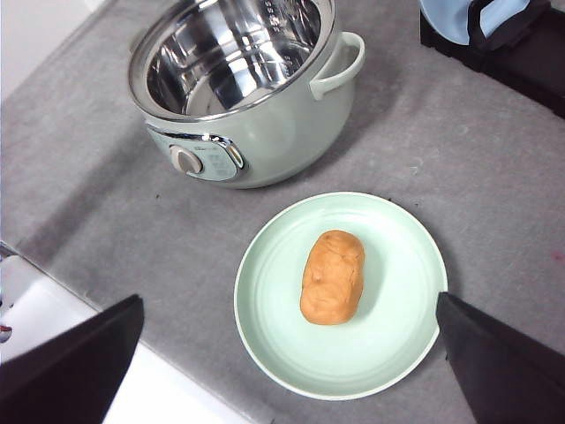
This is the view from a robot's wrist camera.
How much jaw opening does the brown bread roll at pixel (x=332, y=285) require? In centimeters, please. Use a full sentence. A gripper closing on the brown bread roll at pixel (x=332, y=285) needs an opening of about 5.3 centimeters.
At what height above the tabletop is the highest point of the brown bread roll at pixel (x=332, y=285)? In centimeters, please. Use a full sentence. Measured up from the tabletop, the highest point of the brown bread roll at pixel (x=332, y=285) is at 5.4 centimeters.
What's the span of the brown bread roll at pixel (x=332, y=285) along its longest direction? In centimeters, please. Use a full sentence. At full length, the brown bread roll at pixel (x=332, y=285) measures close to 8.5 centimeters.
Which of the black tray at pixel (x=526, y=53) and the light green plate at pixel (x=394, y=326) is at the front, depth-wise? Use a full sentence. Of the black tray at pixel (x=526, y=53) and the light green plate at pixel (x=394, y=326), the camera is closer to the light green plate.
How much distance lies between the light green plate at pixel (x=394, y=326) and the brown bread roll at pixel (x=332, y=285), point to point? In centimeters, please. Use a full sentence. The estimated distance from the brown bread roll at pixel (x=332, y=285) to the light green plate at pixel (x=394, y=326) is 7.0 centimeters.
